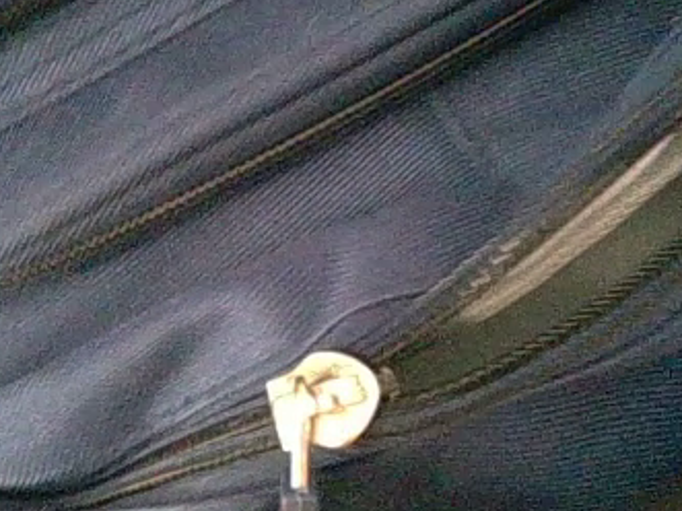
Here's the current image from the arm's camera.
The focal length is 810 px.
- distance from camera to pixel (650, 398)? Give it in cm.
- Pixel (650, 398) sits about 16.9 centimetres away.
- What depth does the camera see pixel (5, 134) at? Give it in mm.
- It's about 169 millimetres away.
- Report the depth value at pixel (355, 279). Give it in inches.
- 6.2 inches, roughly.
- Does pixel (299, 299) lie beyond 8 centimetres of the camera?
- Yes
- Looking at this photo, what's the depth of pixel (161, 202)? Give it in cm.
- Estimated at 16.7 centimetres.
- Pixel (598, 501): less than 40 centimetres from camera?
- Yes
